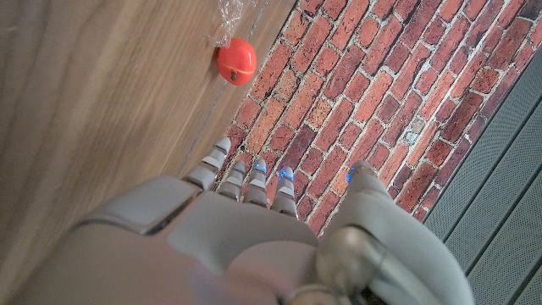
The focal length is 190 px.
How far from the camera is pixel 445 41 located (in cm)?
66.4

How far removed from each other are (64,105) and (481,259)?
1805mm

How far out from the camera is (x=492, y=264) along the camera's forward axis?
3.689 ft

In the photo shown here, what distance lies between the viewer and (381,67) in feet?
2.139

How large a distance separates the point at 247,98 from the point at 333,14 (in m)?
0.376

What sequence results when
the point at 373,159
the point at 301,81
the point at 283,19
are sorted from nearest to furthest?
the point at 283,19
the point at 301,81
the point at 373,159

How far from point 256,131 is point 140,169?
43.3 cm

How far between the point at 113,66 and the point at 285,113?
542 mm

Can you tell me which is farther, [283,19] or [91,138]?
[283,19]

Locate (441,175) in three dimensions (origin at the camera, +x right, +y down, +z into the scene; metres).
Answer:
(0.632, 0.059, 0.711)

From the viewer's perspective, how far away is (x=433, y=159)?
720mm

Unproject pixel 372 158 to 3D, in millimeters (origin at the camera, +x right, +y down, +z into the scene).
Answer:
(363, -1, 697)

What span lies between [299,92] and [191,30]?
19.13 inches

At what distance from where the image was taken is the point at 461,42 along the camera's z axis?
0.673 metres

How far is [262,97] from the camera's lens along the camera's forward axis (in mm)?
630

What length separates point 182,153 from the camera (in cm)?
35.3

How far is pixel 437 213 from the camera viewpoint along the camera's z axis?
53.58 inches

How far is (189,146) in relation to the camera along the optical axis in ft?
1.209

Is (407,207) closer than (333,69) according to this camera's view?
No

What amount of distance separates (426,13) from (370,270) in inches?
36.05

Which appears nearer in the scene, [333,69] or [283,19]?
[283,19]

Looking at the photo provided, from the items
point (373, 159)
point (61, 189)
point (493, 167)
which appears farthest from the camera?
point (493, 167)

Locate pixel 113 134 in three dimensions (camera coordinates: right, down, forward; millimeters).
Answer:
(-141, -20, 165)
